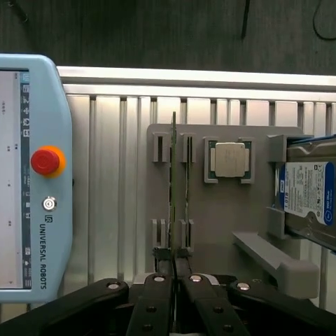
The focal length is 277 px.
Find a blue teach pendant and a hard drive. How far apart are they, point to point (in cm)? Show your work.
Blue teach pendant: at (0, 176), depth ≈ 32.5 cm
Hard drive: at (321, 195), depth ≈ 26.4 cm
Difference in the image plane ≈ 34.6 cm
Depth difference = 32.5 - 26.4 = 6.1 cm
Straight-line distance = √(difference in the image plane² + depth difference²) = √(34.6² + 6.1²) = 35.1 cm
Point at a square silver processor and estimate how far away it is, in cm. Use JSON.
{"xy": [228, 159], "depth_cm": 34.8}
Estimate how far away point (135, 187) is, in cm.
36.5
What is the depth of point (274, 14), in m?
1.235
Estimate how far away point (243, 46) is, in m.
1.227
